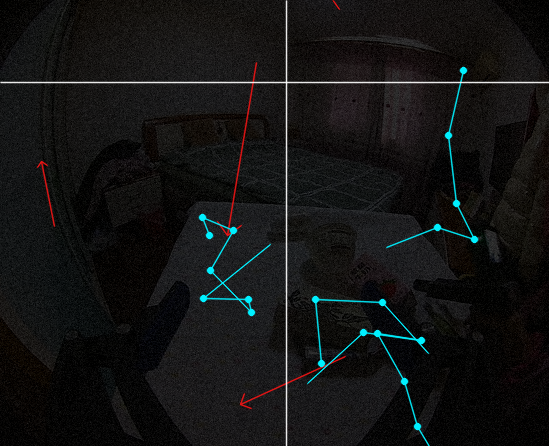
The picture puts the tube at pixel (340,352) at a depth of 0.2 m.
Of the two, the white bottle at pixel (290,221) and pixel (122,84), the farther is pixel (122,84).
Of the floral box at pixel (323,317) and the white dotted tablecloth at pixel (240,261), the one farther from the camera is the white dotted tablecloth.
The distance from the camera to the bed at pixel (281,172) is 1.6 m.
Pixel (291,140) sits 3.5 m from the camera.
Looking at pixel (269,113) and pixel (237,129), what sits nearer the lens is pixel (237,129).
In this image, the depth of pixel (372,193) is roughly 1.3 m.
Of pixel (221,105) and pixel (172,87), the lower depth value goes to pixel (172,87).
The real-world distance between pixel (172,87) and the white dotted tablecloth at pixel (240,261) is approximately 2.4 m.
